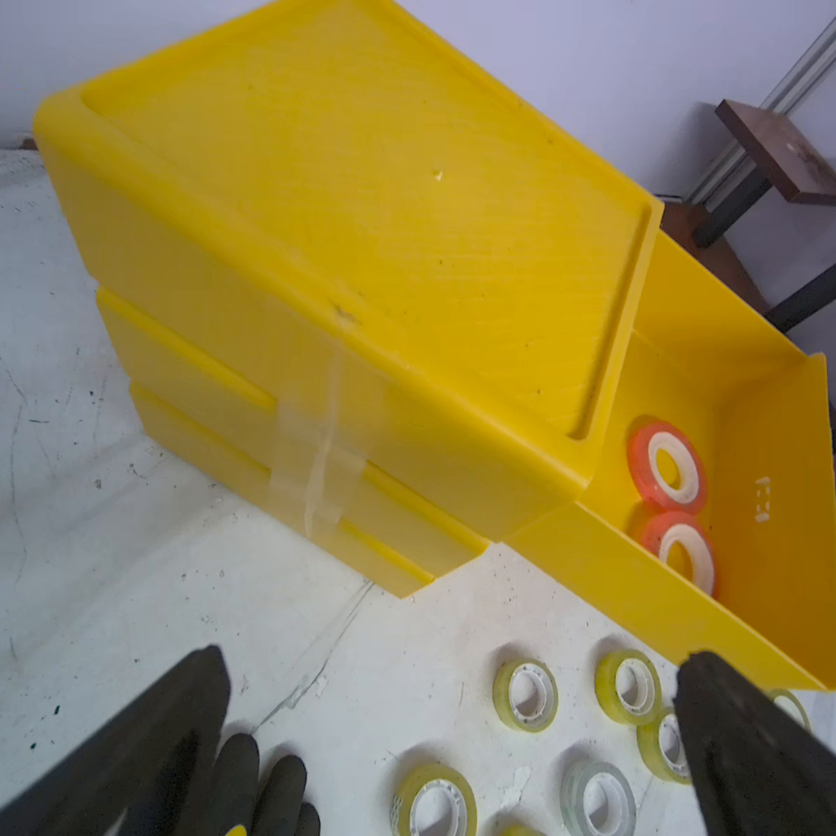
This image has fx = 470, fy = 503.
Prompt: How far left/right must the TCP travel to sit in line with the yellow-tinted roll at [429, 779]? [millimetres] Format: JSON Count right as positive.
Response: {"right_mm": -17}

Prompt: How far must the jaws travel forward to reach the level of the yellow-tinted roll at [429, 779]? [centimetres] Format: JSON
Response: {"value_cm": 9.5}

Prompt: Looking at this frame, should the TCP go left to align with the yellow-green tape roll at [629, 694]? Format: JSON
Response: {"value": false}

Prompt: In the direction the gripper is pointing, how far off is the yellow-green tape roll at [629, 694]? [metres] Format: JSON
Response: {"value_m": 0.169}

